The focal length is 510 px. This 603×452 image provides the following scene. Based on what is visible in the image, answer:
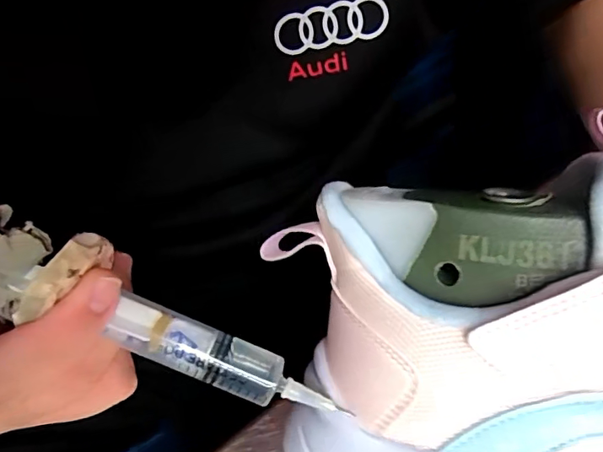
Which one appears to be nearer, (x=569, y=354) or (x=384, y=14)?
(x=569, y=354)

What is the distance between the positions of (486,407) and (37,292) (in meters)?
0.131

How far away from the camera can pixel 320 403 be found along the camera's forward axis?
0.168 metres

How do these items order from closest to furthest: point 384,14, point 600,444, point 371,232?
1. point 600,444
2. point 371,232
3. point 384,14

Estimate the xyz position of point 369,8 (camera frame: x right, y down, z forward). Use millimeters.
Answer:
(34, -107, 255)

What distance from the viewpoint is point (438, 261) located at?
16.5 centimetres

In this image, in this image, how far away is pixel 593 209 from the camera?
0.478 feet

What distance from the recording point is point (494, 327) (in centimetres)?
14.9

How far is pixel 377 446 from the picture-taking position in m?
0.166

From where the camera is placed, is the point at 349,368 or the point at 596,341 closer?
the point at 596,341

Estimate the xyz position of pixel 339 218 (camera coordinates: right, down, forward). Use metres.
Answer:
(0.013, -0.002, 0.173)

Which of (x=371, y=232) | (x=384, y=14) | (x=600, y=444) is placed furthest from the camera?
(x=384, y=14)

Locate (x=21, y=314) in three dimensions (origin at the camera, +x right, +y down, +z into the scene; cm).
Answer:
(-7.7, 2.4, 14.1)

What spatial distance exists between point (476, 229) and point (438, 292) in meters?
0.024

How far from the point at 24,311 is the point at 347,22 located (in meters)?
0.199

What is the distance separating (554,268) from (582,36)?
21.5 cm

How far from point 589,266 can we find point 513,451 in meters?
0.058

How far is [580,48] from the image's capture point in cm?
30.5

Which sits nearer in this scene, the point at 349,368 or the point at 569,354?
the point at 569,354

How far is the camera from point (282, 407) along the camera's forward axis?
237 mm

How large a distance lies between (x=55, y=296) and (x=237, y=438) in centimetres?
12.5

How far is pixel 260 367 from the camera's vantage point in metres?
0.165

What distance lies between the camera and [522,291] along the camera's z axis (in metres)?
0.158
